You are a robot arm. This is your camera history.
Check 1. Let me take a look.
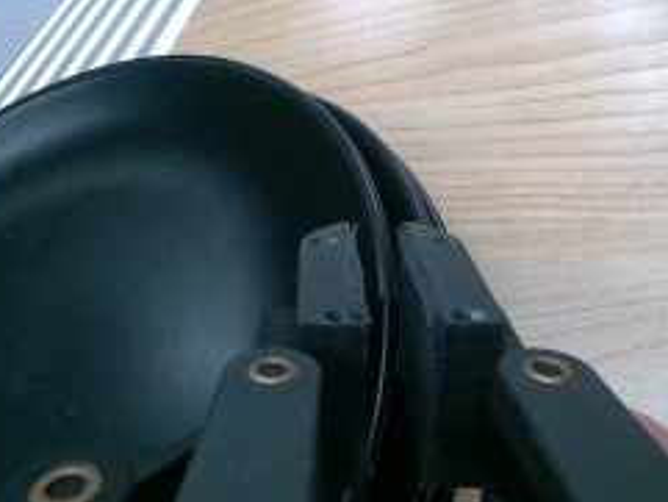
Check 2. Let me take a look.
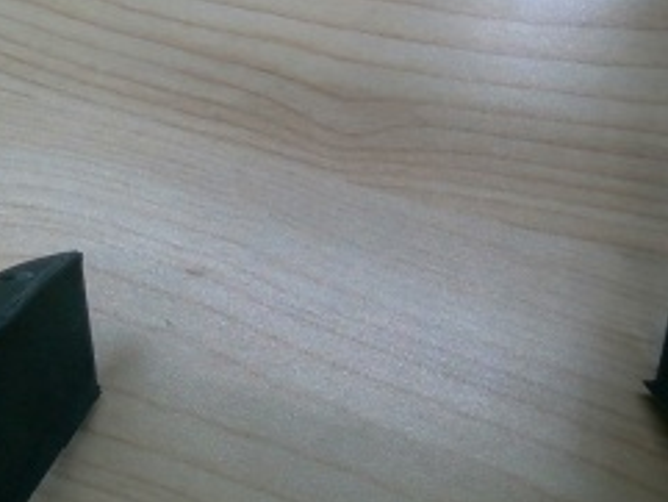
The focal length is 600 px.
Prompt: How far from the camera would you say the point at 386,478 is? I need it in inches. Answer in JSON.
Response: {"result_in": 3.6}

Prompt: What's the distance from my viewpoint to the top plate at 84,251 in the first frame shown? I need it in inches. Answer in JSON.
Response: {"result_in": 7.6}

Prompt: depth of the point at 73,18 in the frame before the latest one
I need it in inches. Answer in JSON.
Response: {"result_in": 15.7}

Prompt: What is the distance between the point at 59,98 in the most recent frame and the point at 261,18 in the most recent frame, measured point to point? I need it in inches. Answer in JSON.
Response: {"result_in": 1.8}

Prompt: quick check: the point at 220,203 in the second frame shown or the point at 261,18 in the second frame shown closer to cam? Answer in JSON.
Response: {"result": "point at 220,203 in the second frame shown"}

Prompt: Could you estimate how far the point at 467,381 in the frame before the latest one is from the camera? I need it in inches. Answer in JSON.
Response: {"result_in": 3.1}

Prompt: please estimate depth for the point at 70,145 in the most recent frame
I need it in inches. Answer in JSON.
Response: {"result_in": 4.6}

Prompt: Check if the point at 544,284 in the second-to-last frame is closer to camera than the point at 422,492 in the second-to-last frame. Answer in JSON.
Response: {"result": false}

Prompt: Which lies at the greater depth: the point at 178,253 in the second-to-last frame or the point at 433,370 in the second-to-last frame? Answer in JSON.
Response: {"result": "point at 178,253 in the second-to-last frame"}

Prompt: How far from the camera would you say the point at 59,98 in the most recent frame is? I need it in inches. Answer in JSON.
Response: {"result_in": 4.8}

